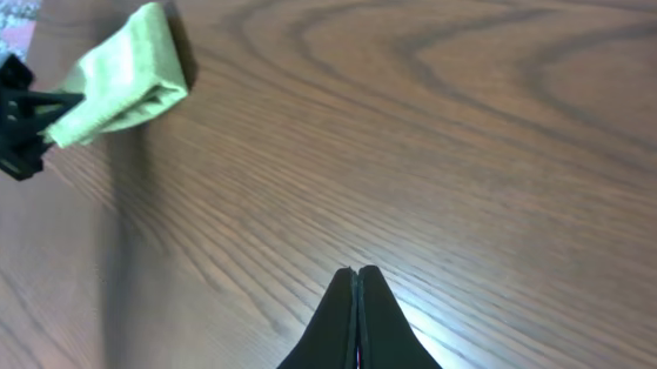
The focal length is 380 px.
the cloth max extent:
162mm.
